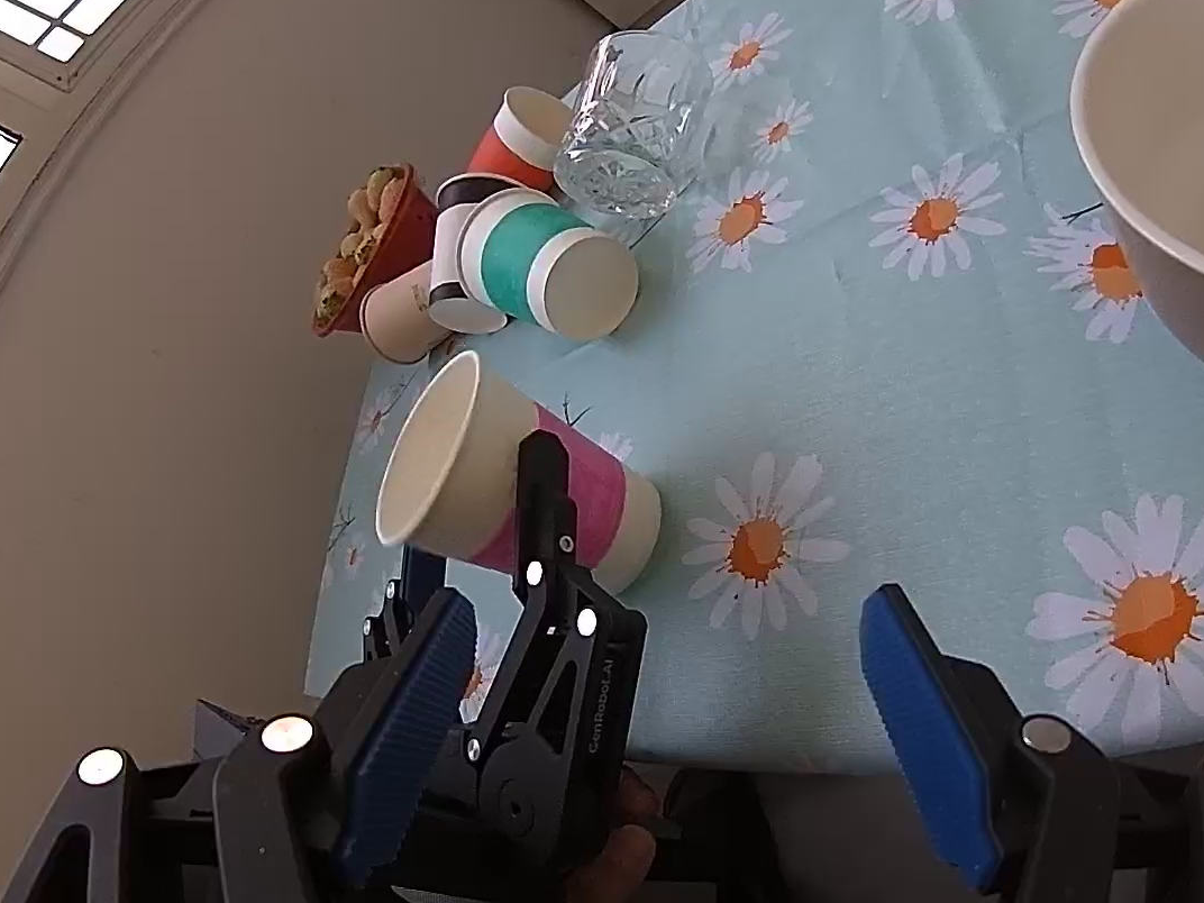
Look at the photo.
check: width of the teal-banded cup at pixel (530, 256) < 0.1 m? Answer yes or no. Yes.
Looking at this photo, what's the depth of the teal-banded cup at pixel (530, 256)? Approximately 0.325 m.
